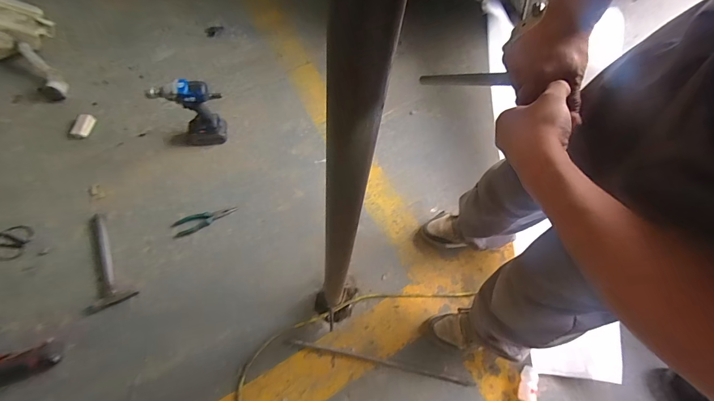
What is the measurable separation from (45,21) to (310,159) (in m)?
1.123

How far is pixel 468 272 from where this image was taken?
3.367 feet

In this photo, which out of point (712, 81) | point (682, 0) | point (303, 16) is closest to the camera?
point (712, 81)

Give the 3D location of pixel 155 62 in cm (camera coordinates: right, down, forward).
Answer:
(-77.7, -53.4, 125.0)

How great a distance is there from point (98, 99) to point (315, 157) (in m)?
0.821

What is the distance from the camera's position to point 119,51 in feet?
4.082

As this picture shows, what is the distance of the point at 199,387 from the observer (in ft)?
2.830

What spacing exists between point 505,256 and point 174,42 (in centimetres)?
148.6

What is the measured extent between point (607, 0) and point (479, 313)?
609 millimetres

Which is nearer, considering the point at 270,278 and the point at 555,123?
the point at 555,123

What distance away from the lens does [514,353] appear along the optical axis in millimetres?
767

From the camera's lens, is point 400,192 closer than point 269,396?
No

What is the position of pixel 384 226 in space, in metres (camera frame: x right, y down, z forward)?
(0.091, 0.085, 1.072)

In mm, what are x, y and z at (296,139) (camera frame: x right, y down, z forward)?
(-221, -225, 1189)

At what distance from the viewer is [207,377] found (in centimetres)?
87.2

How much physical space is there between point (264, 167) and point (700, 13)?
1.041m

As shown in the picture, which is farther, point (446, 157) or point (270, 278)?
point (446, 157)

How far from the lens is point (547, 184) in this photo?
32.7 centimetres

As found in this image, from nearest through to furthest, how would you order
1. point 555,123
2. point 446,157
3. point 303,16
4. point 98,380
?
point 555,123 < point 98,380 < point 446,157 < point 303,16

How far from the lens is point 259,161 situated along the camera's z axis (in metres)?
1.129

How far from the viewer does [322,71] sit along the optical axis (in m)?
1.289

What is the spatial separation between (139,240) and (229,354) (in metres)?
0.442

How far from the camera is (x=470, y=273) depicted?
1026 millimetres
